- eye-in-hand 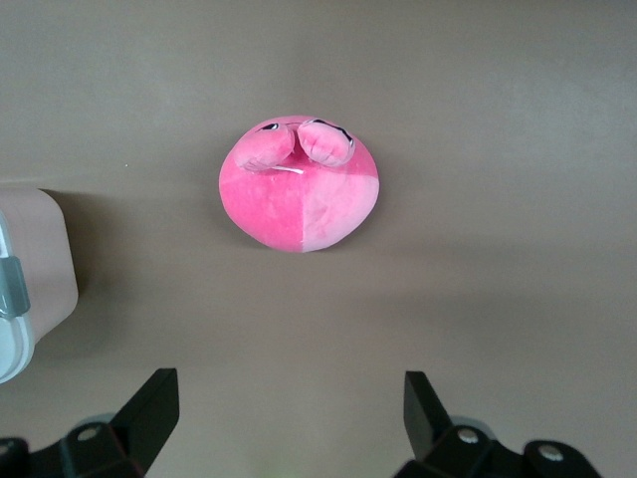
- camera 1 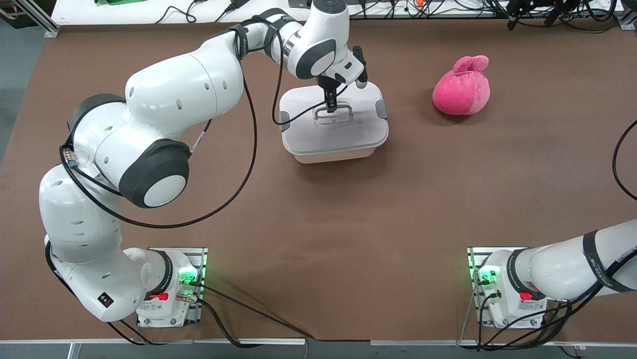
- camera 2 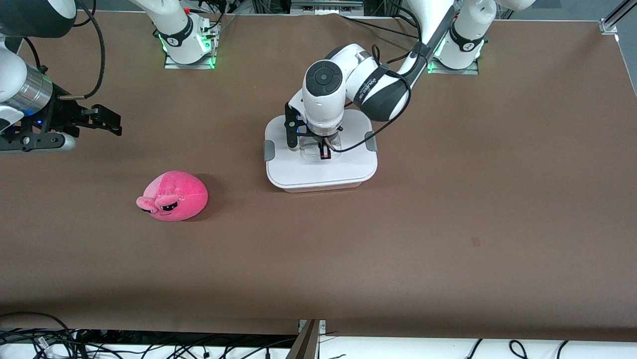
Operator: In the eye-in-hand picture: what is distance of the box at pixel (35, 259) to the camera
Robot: Its depth is about 42.3 cm.
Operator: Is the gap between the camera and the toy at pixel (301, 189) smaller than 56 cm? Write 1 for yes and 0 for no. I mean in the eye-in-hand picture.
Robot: 1
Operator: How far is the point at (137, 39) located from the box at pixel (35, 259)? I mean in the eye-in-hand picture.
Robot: I get 28.4 cm.
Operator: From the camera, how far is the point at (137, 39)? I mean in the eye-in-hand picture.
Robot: About 46.5 cm from the camera.
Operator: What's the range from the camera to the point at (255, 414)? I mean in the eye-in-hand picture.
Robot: Its depth is about 59.3 cm.
